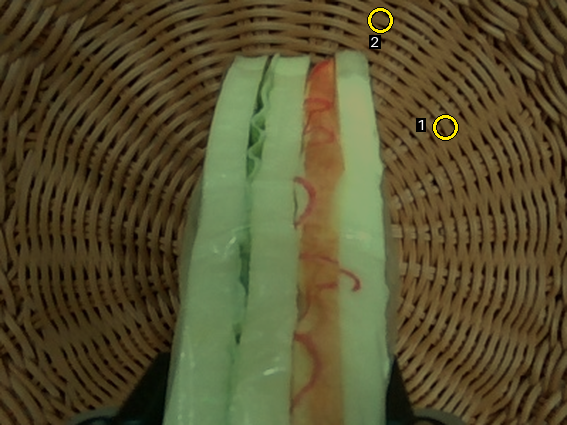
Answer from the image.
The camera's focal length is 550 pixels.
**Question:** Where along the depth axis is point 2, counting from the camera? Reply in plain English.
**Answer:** Close to 20.0 centimetres.

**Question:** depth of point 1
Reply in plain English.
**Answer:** It's 20.2 centimetres away.

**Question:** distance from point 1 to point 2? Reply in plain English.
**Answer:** Roughly 4.6 centimetres in a straight line.

